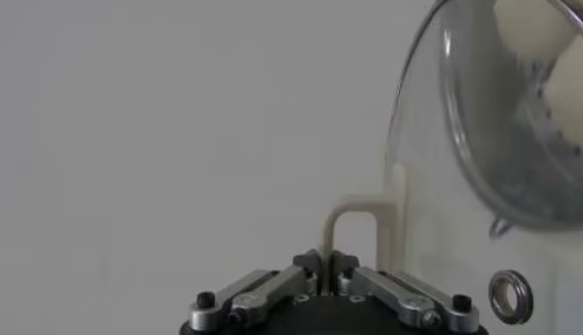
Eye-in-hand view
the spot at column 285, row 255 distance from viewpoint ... 20.0 inches
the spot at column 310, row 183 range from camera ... 19.9 inches
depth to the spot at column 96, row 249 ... 20.1 inches
